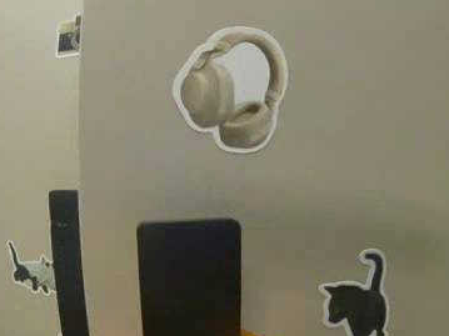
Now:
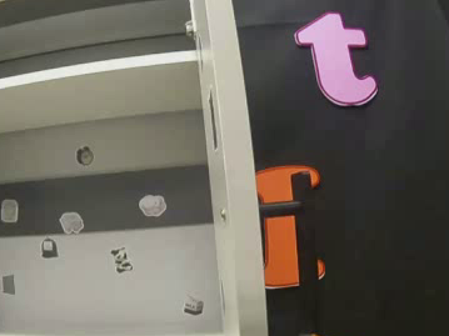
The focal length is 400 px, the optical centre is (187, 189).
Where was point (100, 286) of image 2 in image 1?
hidden
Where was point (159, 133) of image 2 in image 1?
hidden
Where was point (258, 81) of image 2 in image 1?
hidden
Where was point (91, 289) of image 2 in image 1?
hidden
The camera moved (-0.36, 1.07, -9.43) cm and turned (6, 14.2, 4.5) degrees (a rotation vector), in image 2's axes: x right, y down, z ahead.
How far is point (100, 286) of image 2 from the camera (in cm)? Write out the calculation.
Same point in image 1: hidden, so can't triangulate
Depth by eye ≈ 73.7 cm
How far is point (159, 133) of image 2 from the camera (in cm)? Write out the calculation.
Same point in image 1: hidden, so can't triangulate
Depth by eye ≈ 73.7 cm
